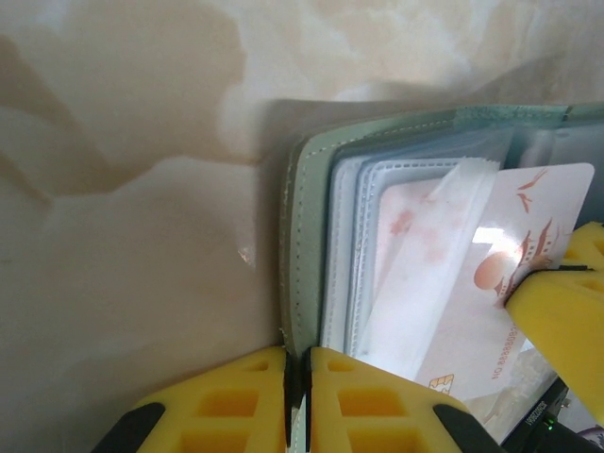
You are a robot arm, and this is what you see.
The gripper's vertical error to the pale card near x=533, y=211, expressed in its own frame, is 3 cm up.
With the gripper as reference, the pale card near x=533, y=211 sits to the right.
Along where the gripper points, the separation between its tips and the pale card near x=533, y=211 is 2 cm.
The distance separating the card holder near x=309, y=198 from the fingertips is 5 cm.
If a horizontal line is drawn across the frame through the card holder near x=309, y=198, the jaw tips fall below it.
